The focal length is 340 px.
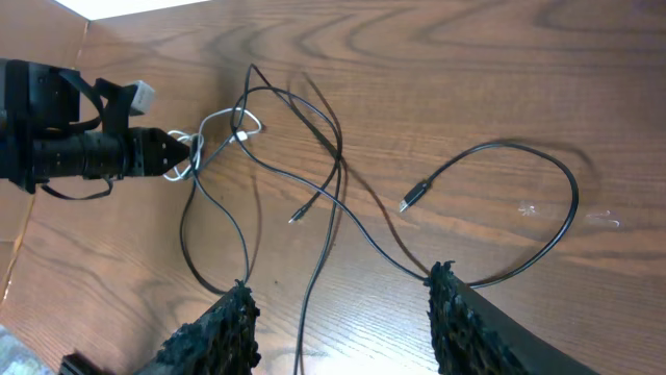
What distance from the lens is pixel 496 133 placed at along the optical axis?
375mm

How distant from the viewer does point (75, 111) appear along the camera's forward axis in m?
0.368

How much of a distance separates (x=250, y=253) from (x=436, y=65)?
36.6 cm

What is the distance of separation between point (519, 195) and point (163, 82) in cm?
66.6

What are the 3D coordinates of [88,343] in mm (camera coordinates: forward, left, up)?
(648, 467, -305)

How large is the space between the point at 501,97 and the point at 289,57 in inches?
12.54

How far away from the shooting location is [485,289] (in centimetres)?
35.4

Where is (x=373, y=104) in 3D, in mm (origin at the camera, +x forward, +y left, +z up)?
(453, -58, 109)

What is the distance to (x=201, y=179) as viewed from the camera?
58.0 cm

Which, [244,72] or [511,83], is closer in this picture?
[511,83]

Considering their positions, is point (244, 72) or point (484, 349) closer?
point (484, 349)

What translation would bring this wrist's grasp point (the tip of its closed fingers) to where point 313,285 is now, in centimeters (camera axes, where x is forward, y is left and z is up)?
(35.2, 2.1, -9.7)

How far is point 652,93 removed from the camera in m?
0.317

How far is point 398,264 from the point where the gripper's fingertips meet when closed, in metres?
0.320

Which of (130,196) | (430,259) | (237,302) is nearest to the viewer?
(237,302)

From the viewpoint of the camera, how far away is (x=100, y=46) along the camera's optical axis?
2.736 ft

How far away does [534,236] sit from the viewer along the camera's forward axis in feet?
1.119

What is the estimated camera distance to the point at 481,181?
0.374 m

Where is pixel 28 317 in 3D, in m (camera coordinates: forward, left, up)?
(0.766, 0.689, -0.300)

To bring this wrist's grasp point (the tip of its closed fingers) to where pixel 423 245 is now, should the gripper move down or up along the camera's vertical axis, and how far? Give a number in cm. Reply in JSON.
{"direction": "down", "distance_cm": 3.4}

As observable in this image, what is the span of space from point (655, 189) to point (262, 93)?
0.497 metres

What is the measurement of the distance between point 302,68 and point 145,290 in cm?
47.2

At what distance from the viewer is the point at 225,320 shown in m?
0.079

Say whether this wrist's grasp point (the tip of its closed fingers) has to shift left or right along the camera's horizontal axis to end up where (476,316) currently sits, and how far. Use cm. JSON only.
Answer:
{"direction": "right", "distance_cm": 3.0}

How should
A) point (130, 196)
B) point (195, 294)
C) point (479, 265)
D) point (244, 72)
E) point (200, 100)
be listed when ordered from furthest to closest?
point (130, 196)
point (200, 100)
point (244, 72)
point (195, 294)
point (479, 265)

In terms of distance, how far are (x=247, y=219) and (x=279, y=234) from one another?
0.218 ft

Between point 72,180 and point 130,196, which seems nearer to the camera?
point 130,196
